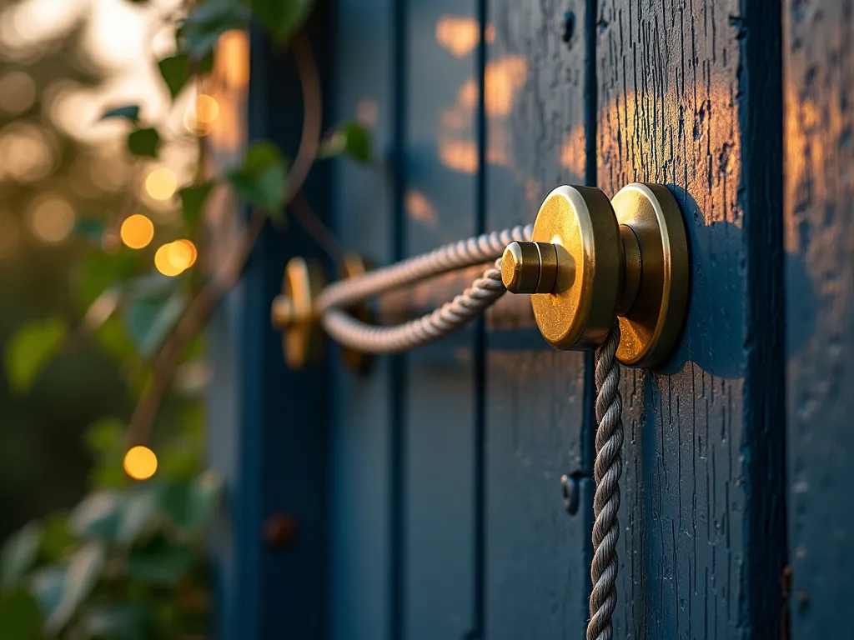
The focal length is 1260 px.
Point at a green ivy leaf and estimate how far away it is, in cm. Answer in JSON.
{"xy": [76, 584], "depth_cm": 73.8}
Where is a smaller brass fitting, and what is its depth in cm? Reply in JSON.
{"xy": [305, 313], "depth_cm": 63.7}
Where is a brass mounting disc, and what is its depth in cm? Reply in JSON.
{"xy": [655, 273], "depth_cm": 40.3}
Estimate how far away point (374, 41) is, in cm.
64.0
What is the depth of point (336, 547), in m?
0.690
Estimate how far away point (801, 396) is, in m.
0.368
